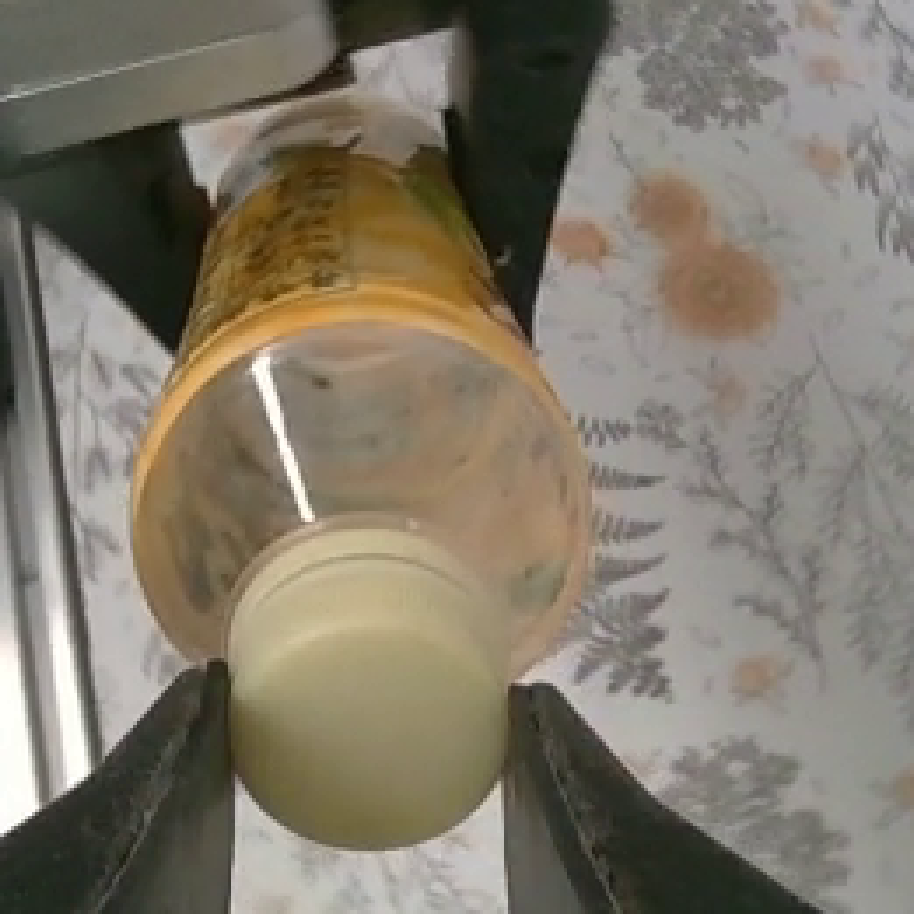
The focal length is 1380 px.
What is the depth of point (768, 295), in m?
0.524
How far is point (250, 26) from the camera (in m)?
0.152
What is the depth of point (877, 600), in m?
0.473
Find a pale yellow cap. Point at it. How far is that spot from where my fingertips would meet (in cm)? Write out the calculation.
Where the fingertips would meet: at (375, 704), depth ≈ 14.9 cm
Pale yellow cap: at (365, 635), depth ≈ 14.0 cm
Ahead = object depth - fingertip depth = 14.0 - 14.9 = -0.9 cm
Right of the fingertips ≈ -0.1 cm
Down from the fingertips ≈ -0.8 cm
Distance = sqrt(ahead^2 + right^2 + down^2) = sqrt((-0.9)^2 + (-0.1)^2 + (-0.8)^2) = 1.2 cm
